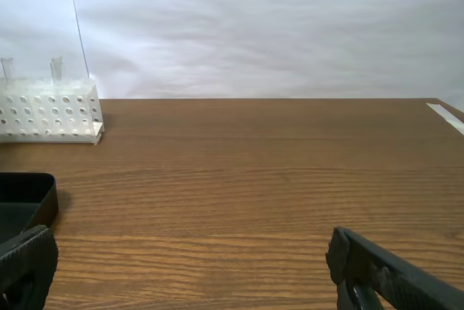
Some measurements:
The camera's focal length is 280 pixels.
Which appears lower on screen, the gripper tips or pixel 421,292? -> pixel 421,292
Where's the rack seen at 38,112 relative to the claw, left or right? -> left
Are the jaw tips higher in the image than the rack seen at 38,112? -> no
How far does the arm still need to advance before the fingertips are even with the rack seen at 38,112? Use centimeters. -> 31.9
